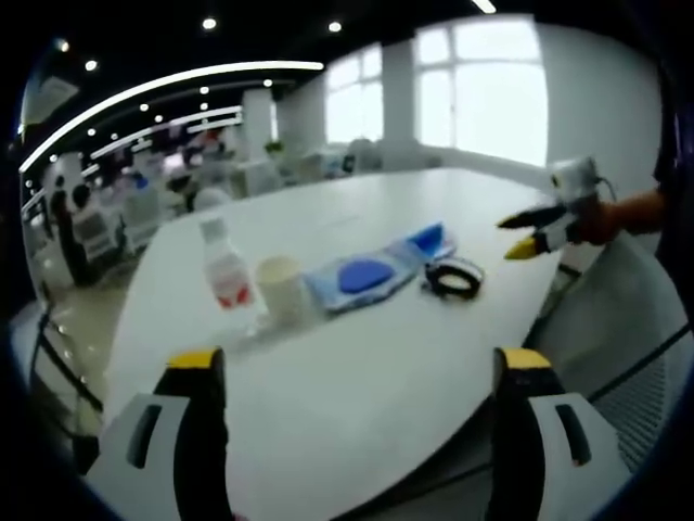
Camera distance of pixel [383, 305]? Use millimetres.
361mm.
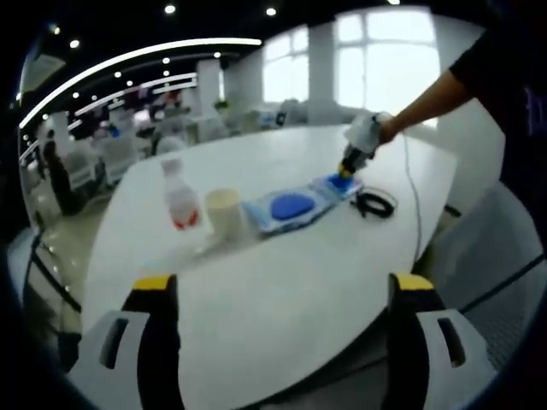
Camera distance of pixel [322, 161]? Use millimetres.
706mm.
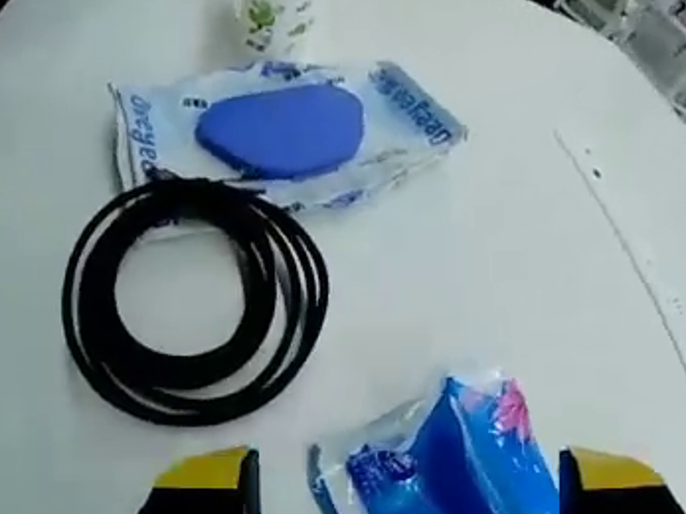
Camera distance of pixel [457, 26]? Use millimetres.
455mm.
